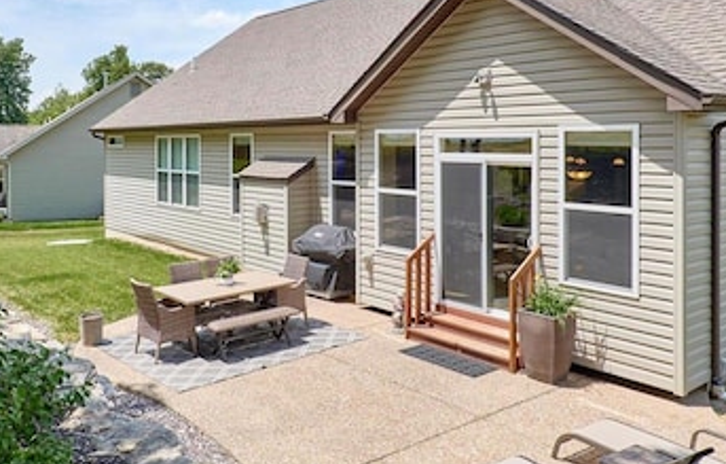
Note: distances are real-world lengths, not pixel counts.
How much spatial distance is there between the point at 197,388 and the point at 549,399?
12.8ft

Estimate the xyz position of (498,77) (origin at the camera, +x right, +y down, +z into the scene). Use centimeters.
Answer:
(176, -207, 828)

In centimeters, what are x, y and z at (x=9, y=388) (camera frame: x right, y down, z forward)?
(-156, 68, 267)

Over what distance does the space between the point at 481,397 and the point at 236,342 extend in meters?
3.52

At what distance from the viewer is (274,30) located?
17720 mm

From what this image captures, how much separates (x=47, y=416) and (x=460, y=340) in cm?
661

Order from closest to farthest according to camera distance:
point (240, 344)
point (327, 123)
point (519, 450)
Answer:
point (519, 450) < point (240, 344) < point (327, 123)

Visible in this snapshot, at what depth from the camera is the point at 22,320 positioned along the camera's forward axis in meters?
9.57

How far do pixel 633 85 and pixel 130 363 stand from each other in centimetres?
691

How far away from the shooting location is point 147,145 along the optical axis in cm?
1721

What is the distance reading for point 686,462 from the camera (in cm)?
414

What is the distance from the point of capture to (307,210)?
12.2 meters

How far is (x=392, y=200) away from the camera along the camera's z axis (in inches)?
397

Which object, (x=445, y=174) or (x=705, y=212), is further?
(x=445, y=174)

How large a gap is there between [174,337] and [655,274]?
5723mm

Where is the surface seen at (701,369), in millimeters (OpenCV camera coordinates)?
(3662, 1457, 7454)

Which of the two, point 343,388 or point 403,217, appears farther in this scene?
point 403,217

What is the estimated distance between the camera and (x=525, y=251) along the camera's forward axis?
28.0 ft

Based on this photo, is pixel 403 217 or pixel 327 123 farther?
pixel 327 123

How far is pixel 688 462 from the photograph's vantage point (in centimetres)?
414

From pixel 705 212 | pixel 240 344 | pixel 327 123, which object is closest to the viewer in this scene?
pixel 705 212

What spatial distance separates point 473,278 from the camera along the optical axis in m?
9.03

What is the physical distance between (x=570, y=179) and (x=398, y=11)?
8.35 meters
